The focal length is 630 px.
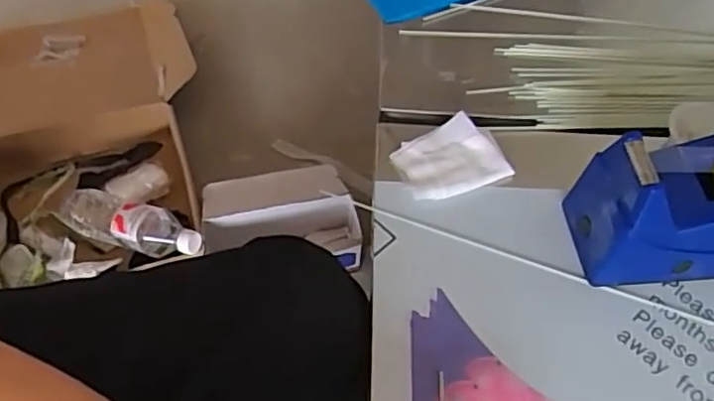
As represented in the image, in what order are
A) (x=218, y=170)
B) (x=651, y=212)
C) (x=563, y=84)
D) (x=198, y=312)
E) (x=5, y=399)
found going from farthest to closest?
(x=218, y=170)
(x=563, y=84)
(x=198, y=312)
(x=651, y=212)
(x=5, y=399)

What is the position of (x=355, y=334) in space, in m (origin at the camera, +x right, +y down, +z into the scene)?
(-0.001, 0.090, 0.424)

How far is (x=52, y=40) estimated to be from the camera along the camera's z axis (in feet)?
3.669

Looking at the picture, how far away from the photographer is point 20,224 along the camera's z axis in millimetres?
938

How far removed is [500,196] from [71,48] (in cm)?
93.0

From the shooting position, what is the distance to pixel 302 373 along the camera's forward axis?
42.2 cm

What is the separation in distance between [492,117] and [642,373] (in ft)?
0.716

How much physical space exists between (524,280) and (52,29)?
3.442ft

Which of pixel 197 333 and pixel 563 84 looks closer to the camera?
pixel 197 333

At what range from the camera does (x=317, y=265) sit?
1.384 ft

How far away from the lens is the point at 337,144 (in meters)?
1.064

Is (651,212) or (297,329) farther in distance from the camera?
(297,329)

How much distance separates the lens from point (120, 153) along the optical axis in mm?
1006

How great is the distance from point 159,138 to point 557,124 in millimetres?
694

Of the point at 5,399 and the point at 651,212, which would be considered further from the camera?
the point at 651,212

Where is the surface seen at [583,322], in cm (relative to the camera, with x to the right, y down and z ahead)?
(14.9, 8.0, 41.6)

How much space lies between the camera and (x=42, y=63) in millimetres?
1101

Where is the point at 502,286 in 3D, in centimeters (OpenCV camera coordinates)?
(9.9, 5.8, 42.9)

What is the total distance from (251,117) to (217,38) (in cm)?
19.9

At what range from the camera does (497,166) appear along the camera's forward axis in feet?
1.555

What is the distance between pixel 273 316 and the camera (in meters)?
0.419

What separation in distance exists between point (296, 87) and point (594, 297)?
835 millimetres

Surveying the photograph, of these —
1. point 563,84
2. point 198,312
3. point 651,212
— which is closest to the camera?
point 651,212
